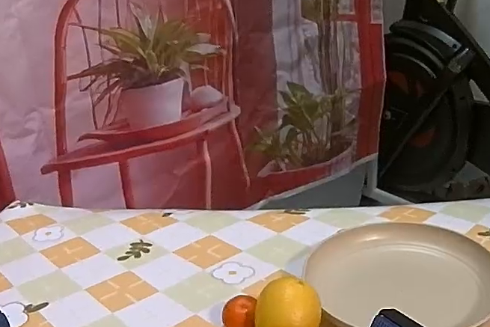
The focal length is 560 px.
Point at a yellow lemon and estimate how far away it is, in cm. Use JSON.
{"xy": [288, 303], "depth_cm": 43.5}
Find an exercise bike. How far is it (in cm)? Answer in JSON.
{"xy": [438, 127], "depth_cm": 145.2}
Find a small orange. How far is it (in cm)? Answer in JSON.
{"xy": [238, 310], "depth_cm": 47.2}
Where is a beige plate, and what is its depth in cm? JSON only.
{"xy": [438, 276], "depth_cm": 51.0}
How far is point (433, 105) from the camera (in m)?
1.420
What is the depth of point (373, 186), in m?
1.602
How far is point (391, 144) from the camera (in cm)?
158.8
